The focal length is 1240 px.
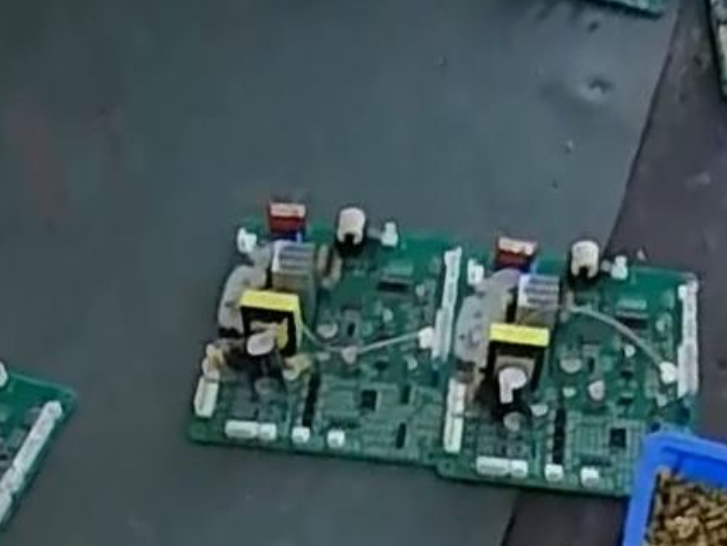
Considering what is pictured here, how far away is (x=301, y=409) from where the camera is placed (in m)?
0.620

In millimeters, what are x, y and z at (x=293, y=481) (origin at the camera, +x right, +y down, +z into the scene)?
(-34, 102, 602)

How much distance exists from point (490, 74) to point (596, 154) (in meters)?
0.085

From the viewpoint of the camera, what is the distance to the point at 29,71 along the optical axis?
792 mm

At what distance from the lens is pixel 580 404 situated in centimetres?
62.1

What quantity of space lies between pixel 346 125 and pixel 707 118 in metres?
0.220

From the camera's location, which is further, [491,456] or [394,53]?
[394,53]

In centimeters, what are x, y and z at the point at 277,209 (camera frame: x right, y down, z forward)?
(-4.6, -3.4, 68.3)

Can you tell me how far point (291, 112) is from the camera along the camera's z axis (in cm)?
75.1

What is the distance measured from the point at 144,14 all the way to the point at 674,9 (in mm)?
345

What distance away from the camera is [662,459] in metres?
0.555

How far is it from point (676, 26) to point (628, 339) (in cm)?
26.4

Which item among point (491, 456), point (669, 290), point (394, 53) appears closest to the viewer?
point (491, 456)

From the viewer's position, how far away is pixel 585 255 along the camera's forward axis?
0.664 metres

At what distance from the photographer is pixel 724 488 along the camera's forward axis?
55.4cm

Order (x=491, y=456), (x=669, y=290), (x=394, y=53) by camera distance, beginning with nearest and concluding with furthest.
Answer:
(x=491, y=456) < (x=669, y=290) < (x=394, y=53)

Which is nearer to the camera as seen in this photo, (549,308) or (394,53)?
(549,308)

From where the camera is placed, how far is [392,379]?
634 millimetres

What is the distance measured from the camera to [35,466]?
0.609 meters

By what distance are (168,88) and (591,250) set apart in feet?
0.911

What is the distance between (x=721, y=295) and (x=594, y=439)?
0.398 ft

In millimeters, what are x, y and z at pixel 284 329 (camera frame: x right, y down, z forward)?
(-39, 29, 624)
